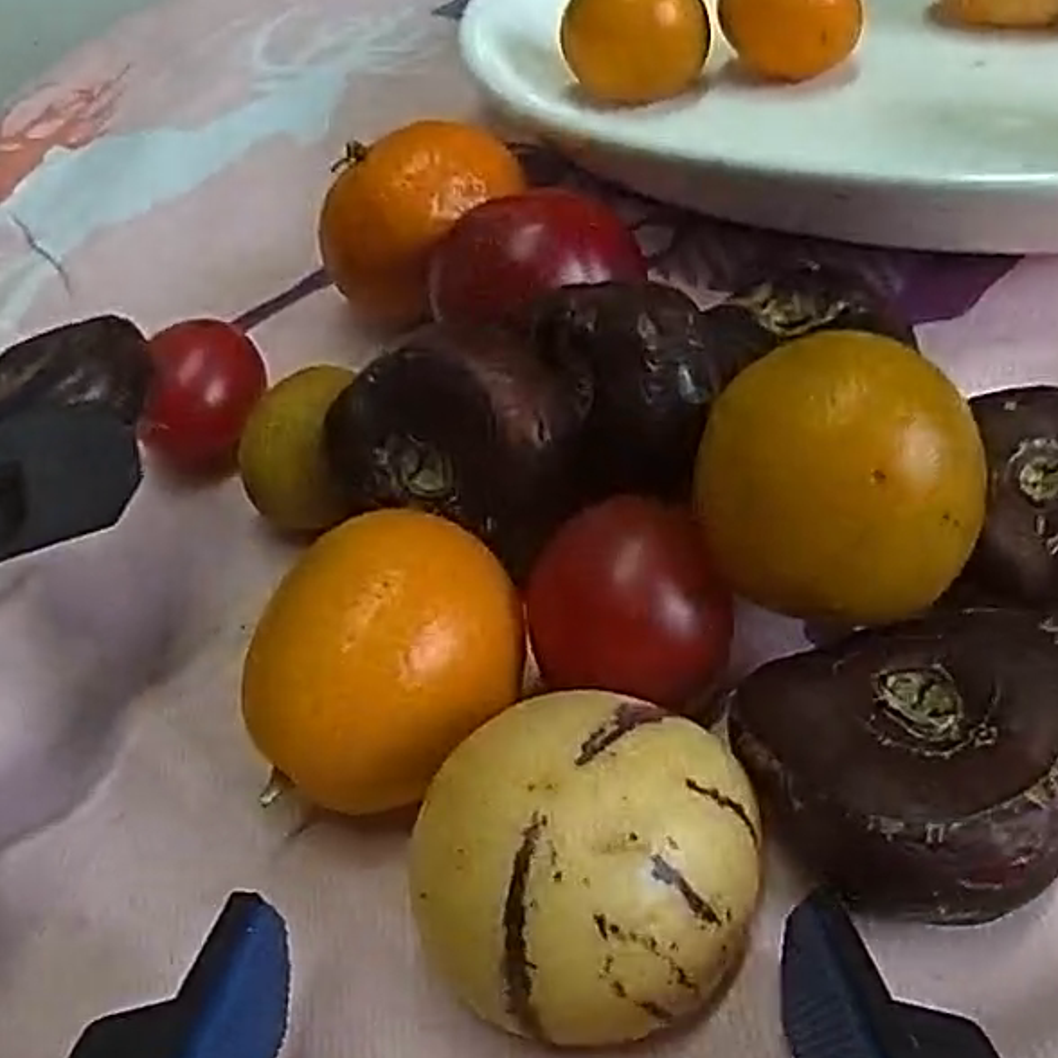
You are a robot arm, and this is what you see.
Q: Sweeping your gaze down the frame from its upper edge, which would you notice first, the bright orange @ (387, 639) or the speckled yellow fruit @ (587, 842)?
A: the bright orange
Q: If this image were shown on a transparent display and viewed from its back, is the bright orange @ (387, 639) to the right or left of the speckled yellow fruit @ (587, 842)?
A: right
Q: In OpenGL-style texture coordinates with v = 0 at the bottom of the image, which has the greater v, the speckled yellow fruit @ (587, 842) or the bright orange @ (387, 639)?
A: the bright orange
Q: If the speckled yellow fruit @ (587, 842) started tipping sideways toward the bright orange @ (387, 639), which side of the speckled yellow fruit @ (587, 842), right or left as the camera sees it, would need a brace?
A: left
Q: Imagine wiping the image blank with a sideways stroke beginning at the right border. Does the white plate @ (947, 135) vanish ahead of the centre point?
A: yes
